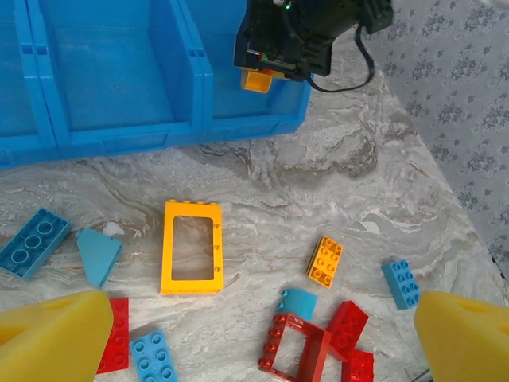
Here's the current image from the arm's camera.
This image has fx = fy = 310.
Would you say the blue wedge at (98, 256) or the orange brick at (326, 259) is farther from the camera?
The orange brick is further.
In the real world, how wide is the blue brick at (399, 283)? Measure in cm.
I'd put it at 3.6 centimetres.
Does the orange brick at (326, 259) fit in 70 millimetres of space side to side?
yes
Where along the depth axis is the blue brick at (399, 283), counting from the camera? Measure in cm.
It's roughly 43.2 centimetres from the lens.
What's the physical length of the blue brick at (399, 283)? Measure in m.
My estimate is 0.065 metres.
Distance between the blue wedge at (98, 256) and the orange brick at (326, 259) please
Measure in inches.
Somewhere around 10.5 inches.
